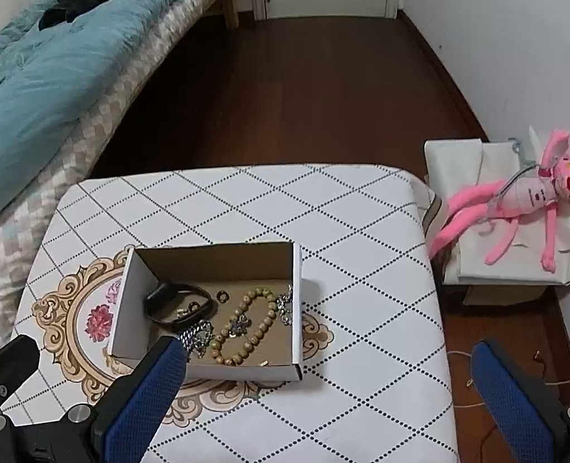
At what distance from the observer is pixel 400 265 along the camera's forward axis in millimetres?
375

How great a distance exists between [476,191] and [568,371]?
0.514 m

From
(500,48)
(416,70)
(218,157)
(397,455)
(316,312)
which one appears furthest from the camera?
(416,70)

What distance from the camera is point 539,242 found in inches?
24.96

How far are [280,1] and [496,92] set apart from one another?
61.31 inches

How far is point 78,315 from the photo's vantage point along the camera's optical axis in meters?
0.375

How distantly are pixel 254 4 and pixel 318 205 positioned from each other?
79.28 inches

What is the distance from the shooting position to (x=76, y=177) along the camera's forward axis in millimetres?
575

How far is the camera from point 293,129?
4.007ft

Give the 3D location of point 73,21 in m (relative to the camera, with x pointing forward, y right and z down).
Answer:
(0.928, -0.820, -0.777)

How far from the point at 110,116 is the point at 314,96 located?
889mm

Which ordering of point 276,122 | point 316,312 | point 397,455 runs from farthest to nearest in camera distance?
point 276,122 → point 316,312 → point 397,455

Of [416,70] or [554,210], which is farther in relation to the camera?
[416,70]

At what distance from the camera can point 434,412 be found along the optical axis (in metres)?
0.277

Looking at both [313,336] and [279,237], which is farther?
[279,237]

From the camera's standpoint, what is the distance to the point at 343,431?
280mm

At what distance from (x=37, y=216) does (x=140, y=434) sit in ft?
1.905

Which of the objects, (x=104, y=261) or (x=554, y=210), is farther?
(x=554, y=210)

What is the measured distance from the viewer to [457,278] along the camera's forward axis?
61.9cm

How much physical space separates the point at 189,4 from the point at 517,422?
142.5 centimetres

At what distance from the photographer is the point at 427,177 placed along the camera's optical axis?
0.840 m

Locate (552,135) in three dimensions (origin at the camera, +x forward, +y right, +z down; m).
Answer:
(0.596, 0.611, -0.232)

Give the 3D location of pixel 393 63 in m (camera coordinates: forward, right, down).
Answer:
(1.496, 0.513, -0.839)
